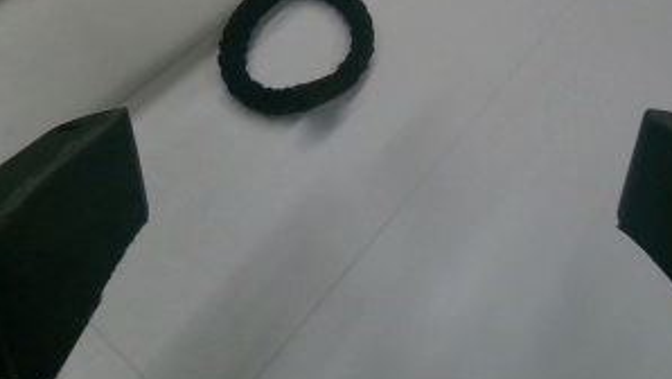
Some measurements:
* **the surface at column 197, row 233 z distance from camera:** 15 cm.
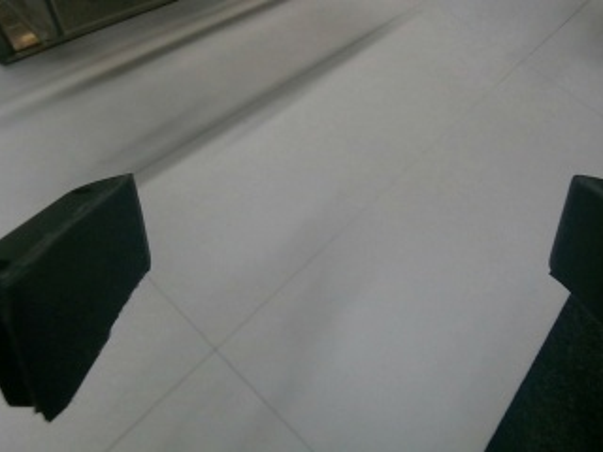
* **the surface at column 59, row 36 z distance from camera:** 24 cm.
